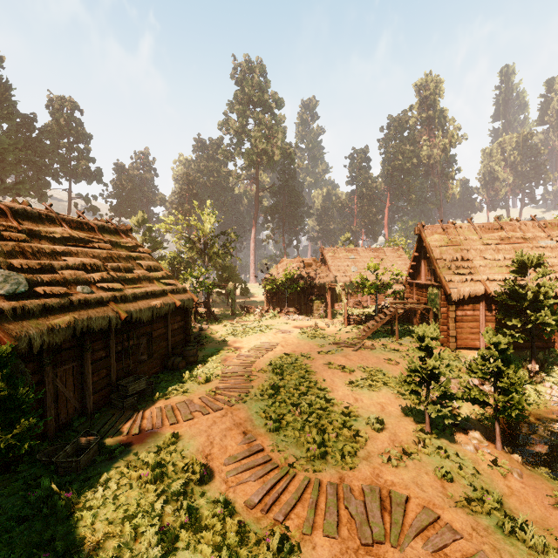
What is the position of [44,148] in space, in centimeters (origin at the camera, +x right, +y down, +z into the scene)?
(-3899, -2171, 4647)

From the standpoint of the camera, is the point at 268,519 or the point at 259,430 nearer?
the point at 268,519

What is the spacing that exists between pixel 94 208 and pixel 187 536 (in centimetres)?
6176

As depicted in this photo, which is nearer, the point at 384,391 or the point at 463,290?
the point at 384,391

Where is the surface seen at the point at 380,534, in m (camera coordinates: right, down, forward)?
(2.08, 5.22, 5.71)

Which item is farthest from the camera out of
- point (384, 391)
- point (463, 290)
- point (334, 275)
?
point (334, 275)

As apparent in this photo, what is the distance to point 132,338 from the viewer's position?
12070 mm

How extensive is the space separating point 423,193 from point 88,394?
280 ft

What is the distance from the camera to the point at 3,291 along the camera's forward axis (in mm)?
7684

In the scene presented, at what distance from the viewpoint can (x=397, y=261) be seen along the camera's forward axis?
3928 cm

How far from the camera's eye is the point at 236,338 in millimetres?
19844

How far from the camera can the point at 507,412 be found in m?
8.55

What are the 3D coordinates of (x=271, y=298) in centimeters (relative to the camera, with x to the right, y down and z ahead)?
(-92, 244, 3475)

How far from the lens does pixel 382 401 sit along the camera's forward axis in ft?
37.4

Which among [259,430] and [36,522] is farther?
[259,430]

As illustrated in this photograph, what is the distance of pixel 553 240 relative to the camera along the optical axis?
59.0ft

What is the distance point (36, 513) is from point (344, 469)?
7021 millimetres

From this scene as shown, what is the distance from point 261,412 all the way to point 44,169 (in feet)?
188

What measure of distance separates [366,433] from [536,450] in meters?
6.48

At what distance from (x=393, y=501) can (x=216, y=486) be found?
4.25 m

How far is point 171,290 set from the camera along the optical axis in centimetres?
1526

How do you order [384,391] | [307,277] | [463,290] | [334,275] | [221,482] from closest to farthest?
[221,482]
[384,391]
[463,290]
[307,277]
[334,275]

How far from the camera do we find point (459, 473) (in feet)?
25.4
